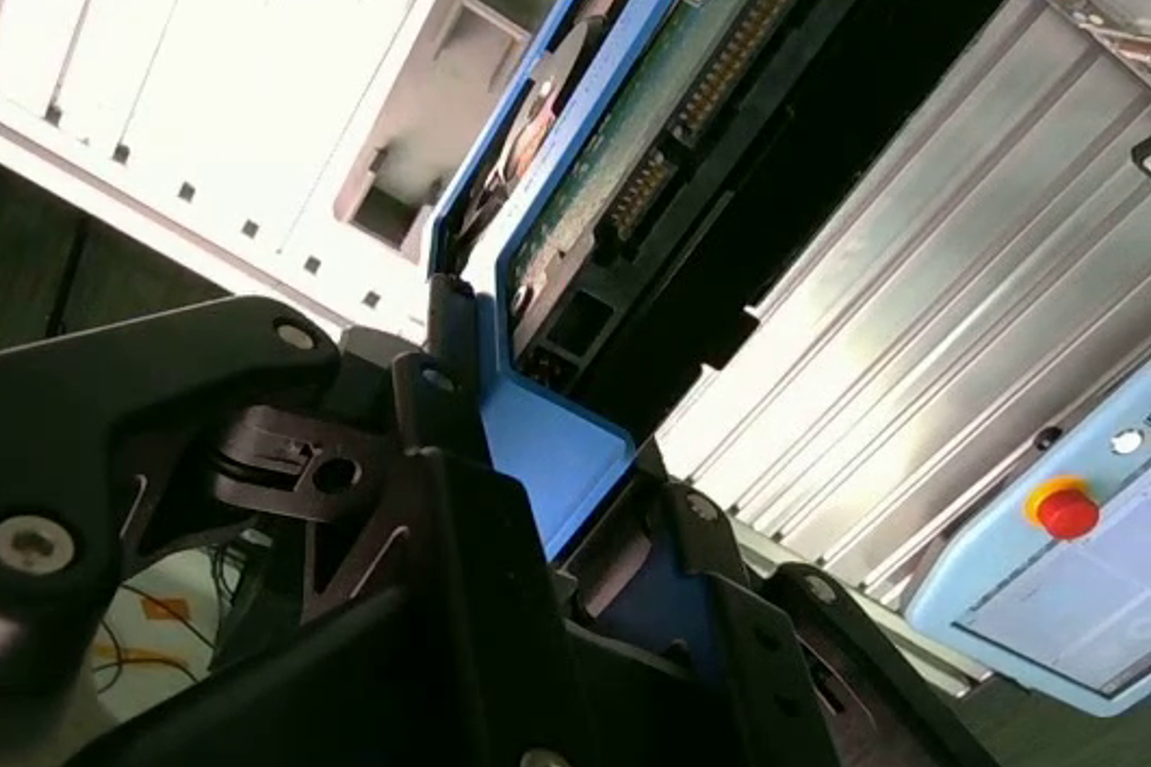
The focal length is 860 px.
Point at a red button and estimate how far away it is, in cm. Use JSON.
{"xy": [1065, 514], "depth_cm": 49.0}
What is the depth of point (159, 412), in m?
0.089
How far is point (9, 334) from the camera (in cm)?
147.0
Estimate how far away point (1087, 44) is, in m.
0.419
